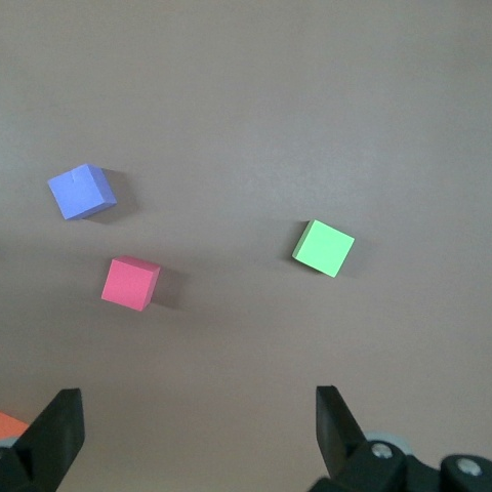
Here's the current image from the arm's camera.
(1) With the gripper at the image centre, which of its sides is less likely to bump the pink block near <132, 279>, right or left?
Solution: right
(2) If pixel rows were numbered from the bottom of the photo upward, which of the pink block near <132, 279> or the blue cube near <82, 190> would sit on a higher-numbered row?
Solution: the blue cube
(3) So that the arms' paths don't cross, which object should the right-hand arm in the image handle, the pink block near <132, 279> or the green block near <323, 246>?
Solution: the green block
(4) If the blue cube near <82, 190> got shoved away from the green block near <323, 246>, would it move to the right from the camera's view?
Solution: no
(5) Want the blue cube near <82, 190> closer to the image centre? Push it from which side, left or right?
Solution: left
